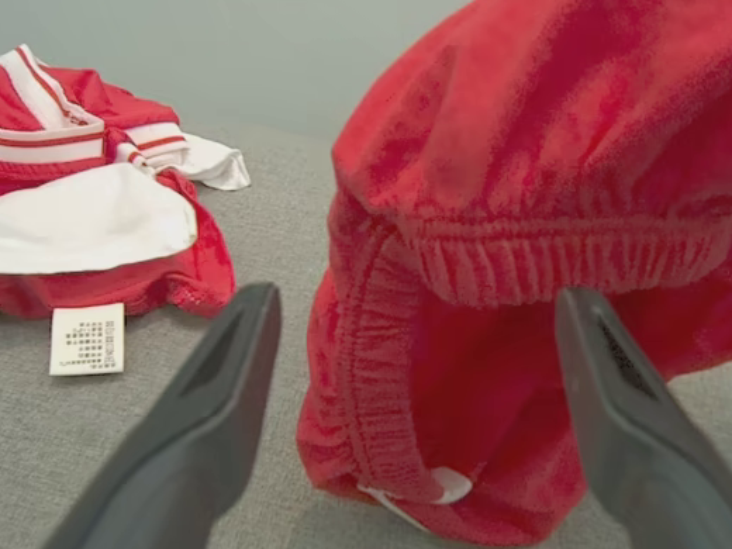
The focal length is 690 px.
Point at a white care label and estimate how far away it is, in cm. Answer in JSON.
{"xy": [87, 325], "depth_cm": 27.2}
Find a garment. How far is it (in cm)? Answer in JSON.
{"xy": [55, 227], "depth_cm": 28.6}
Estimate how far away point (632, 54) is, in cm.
11.0
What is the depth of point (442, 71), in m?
0.123
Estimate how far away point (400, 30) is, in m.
0.764
